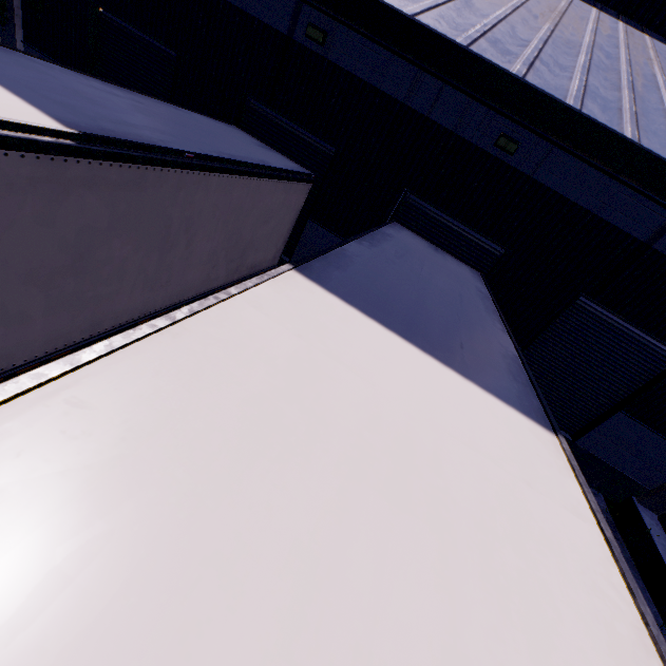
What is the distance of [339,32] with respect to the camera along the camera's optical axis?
767 cm

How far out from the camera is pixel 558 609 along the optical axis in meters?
1.39

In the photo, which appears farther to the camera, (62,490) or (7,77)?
(7,77)

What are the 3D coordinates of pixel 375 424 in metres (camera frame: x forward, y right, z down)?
(1.78, 0.22, 0.48)

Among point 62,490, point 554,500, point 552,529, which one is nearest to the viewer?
point 62,490

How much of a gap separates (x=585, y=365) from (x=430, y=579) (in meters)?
10.2

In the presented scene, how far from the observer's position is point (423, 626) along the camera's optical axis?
42.4 inches

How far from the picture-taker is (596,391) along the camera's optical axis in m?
9.31

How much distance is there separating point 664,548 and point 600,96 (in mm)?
11550

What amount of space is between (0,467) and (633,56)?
6.91m

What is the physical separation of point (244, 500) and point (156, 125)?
567 centimetres

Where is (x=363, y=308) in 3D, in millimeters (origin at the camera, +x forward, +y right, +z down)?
(3000, 272, -215)

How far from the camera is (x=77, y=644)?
71 cm

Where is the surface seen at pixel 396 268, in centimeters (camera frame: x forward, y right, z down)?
(481, 90, -91)

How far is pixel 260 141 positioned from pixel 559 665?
10.3 m

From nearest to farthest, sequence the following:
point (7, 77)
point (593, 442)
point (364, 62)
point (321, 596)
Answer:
1. point (321, 596)
2. point (7, 77)
3. point (364, 62)
4. point (593, 442)

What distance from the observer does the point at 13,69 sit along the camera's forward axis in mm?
3768

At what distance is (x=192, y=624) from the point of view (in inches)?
32.3

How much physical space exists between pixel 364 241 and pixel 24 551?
16.5 ft

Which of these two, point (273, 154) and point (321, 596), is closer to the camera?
point (321, 596)

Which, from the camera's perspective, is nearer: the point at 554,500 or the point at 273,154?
the point at 554,500

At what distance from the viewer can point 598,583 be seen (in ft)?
5.33

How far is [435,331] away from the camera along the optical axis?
342 centimetres
